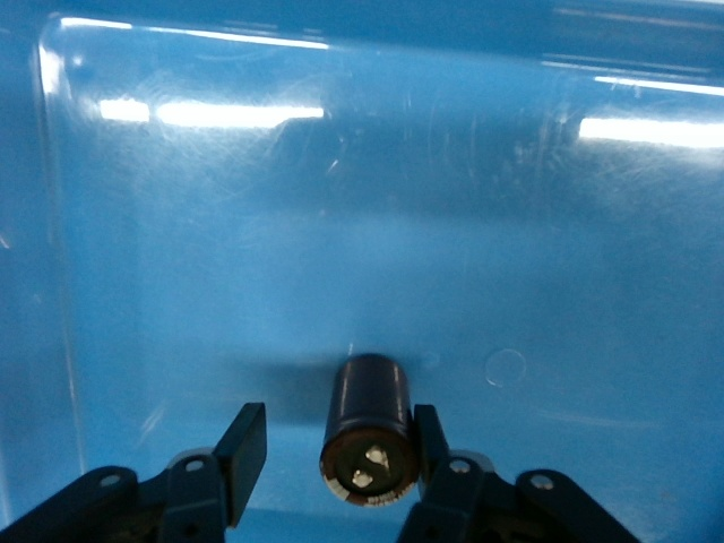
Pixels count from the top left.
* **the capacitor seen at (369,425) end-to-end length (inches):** 2
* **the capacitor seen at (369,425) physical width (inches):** 1
